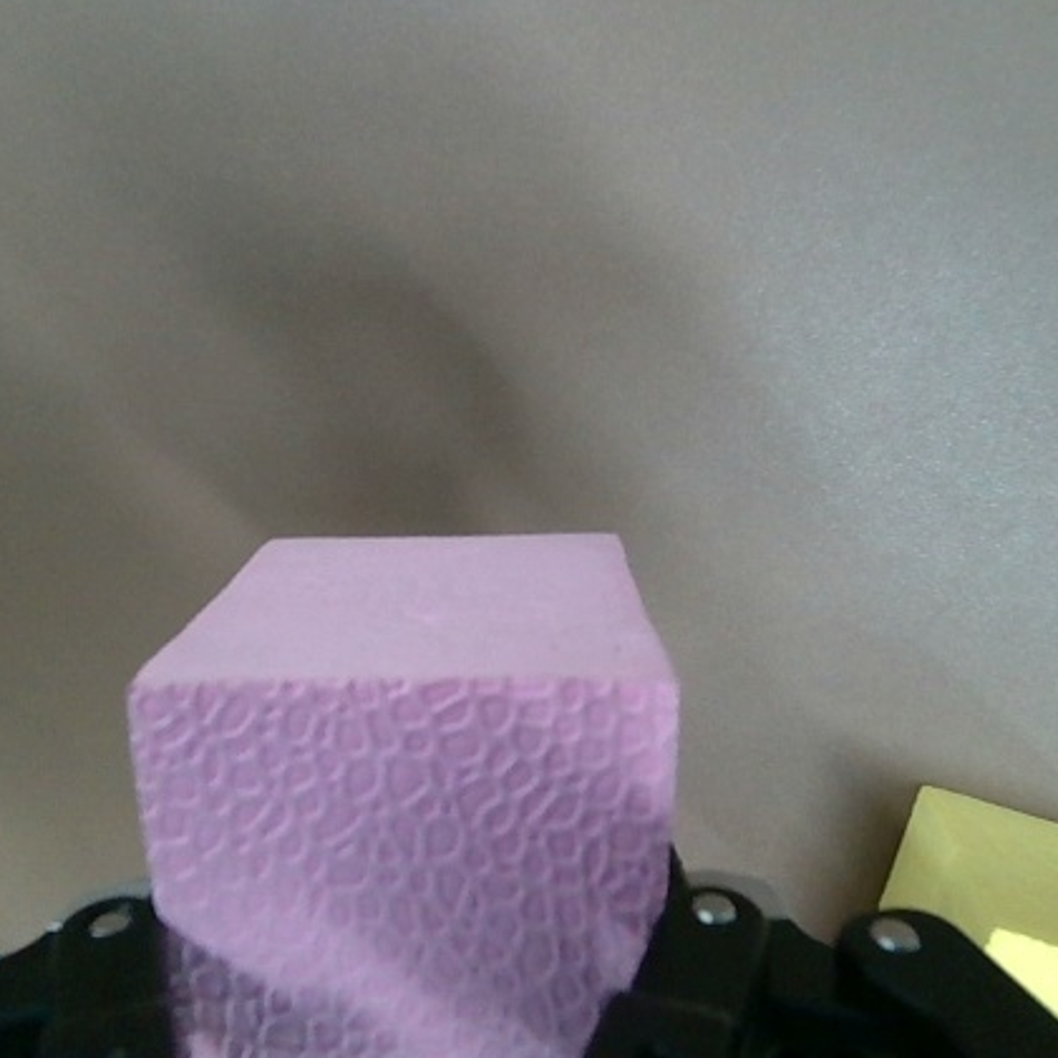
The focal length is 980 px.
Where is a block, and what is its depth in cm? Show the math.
Pixel: (406, 744)
Endpoints: (139, 796), (673, 796)
Size in the image = 673 - 139 = 534 px
Real size ≈ 6.0 cm
Distance from the camera = focal length * real size / size in the image = 980 * 6.0 / 534 = 11.0 cm
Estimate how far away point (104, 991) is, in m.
0.10
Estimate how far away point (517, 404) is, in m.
0.27
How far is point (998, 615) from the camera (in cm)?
25.3
